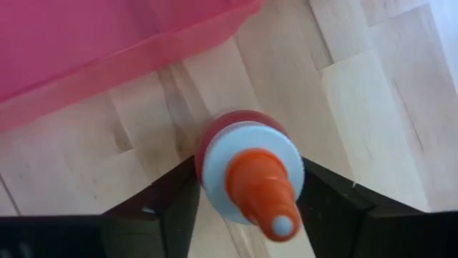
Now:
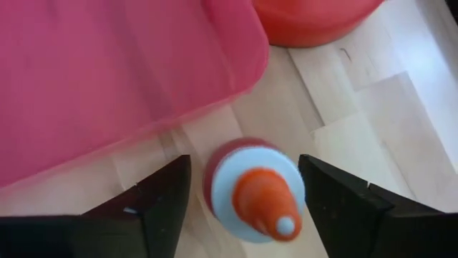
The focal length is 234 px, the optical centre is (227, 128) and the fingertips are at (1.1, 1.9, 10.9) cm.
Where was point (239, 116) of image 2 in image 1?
[245, 58]
